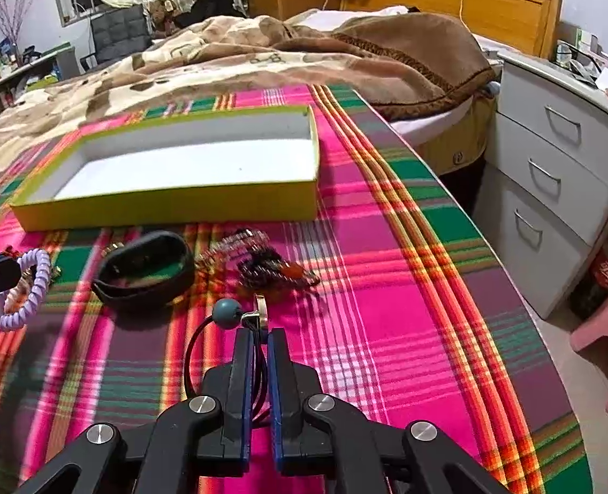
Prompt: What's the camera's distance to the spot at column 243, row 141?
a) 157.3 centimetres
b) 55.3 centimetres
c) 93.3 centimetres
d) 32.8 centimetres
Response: d

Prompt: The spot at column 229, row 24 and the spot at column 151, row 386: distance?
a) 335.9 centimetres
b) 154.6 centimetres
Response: b

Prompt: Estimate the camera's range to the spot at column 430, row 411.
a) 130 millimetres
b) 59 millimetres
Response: a

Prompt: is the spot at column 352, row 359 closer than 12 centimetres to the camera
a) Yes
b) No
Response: b

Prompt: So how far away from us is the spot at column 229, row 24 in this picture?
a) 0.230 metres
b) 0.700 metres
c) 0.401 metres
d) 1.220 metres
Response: d

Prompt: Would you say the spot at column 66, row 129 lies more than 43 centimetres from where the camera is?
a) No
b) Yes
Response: b

